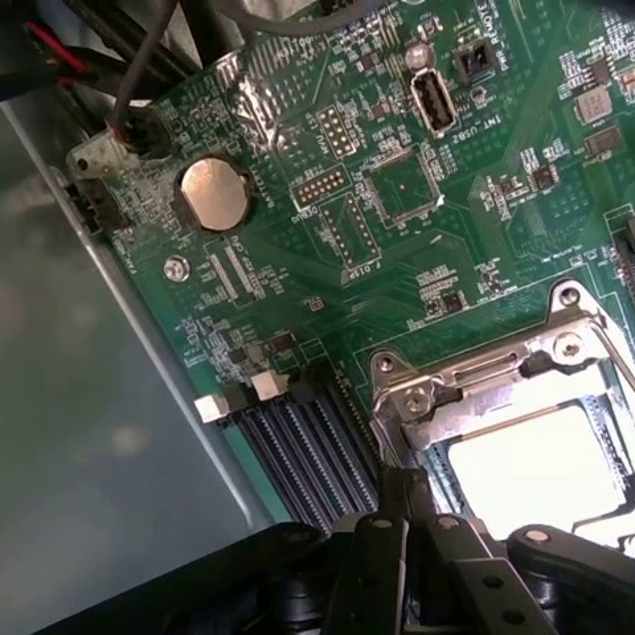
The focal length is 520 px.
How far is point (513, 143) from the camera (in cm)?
13.4
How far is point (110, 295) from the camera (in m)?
0.16
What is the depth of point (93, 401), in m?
0.14
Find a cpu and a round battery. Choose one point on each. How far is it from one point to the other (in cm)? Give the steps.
Cpu: pixel (536, 466), depth ≈ 15.5 cm
Round battery: pixel (213, 195), depth ≈ 14.6 cm
Offset in the image plane ≈ 12.2 cm
Depth offset = 15.5 − 14.6 = 0.9 cm
Distance = √(offset in the image plane² + depth offset²) = √(12.2² + 0.9²) = 12.2 cm
